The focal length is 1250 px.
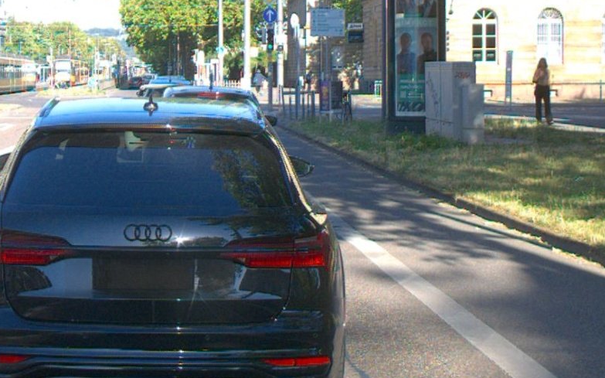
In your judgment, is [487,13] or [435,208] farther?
[487,13]

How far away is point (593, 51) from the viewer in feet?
215

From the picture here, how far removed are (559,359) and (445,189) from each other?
10.5m

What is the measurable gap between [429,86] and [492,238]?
15.4 meters

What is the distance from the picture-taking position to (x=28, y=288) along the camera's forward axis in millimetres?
5147

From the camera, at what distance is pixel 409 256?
1157cm

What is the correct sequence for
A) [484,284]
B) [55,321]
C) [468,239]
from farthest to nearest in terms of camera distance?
[468,239], [484,284], [55,321]

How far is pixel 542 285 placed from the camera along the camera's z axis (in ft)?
33.1

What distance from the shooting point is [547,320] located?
8.56 meters

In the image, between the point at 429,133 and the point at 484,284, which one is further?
the point at 429,133

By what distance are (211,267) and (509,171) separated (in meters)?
14.2

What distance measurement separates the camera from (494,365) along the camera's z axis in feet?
23.7

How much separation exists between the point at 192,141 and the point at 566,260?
659cm

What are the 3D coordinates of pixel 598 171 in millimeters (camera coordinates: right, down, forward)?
(4200, -250, 18460)

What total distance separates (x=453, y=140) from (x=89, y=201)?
807 inches

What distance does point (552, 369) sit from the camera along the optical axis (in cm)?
714

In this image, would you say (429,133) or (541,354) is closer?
(541,354)

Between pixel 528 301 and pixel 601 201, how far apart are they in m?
5.92

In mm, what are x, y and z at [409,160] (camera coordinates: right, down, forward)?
(1848, -484, 22182)

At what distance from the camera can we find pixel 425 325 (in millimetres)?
8312

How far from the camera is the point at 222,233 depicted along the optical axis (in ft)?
17.1

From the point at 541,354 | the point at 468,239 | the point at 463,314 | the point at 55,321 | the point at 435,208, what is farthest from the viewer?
the point at 435,208

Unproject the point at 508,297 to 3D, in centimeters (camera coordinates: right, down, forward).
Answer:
(148, 74, 936)
